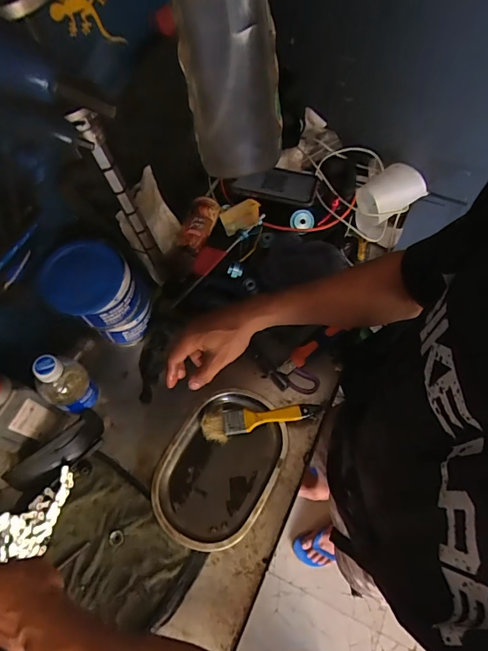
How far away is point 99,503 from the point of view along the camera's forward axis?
56.4cm

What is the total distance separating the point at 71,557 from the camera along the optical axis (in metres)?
0.532

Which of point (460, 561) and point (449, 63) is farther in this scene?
point (449, 63)

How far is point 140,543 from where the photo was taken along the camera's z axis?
0.543m

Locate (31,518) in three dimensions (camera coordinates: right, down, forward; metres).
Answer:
(-0.285, 0.260, 0.531)

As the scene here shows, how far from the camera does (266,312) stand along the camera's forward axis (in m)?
0.506

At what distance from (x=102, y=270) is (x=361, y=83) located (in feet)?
1.766

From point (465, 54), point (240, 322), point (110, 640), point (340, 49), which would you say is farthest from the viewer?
point (465, 54)

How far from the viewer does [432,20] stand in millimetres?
597

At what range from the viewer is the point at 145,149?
56.5 cm

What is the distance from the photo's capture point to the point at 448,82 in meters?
0.703

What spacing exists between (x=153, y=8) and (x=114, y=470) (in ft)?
2.079

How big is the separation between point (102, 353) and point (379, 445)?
459 millimetres

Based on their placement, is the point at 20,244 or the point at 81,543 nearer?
the point at 20,244

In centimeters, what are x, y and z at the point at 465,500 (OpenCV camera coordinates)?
(13.7, 10.8, 24.4)

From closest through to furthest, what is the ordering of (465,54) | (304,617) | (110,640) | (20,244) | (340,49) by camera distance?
(110,640) → (20,244) → (340,49) → (465,54) → (304,617)

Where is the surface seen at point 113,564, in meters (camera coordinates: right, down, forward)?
(-0.176, 0.323, 0.535)

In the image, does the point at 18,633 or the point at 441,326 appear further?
the point at 18,633

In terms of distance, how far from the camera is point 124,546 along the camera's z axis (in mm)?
541

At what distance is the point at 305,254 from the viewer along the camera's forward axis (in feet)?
2.021

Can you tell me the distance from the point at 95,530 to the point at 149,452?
124 millimetres

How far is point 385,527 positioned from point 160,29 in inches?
27.03

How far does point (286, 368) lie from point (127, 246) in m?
0.308
